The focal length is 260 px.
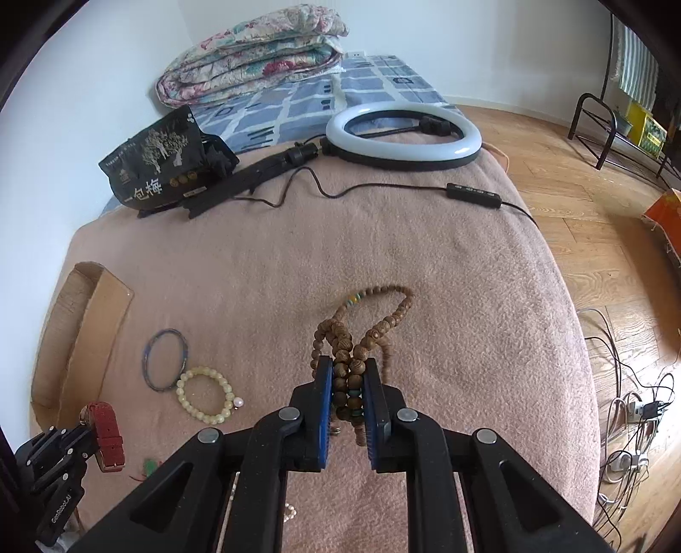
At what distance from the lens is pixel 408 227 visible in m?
0.259

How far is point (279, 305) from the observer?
23.4 cm

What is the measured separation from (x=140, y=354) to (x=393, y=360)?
27.4 cm

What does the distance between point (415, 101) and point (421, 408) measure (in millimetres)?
633

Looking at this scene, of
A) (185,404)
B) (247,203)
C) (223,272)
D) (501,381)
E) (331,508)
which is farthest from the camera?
(247,203)

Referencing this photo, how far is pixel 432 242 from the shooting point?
24.6 centimetres

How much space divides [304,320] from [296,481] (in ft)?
0.439

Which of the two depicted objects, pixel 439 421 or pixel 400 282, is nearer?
pixel 439 421

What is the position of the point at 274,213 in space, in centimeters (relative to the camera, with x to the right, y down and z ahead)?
(-8.3, -9.9, 30.0)

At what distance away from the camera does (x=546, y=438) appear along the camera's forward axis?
0.139 meters

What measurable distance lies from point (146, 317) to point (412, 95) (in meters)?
0.724

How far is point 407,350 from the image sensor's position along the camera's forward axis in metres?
0.198

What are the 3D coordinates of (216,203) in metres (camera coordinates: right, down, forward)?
(-0.181, -0.132, 0.330)

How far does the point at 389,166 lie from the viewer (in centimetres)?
30.5

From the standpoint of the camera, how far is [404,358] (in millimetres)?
195

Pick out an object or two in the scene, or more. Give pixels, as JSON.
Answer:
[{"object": "folded quilt", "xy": [256, 51]}]

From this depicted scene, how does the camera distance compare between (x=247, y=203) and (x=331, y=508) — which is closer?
(x=331, y=508)

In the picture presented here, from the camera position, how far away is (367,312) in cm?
21.8
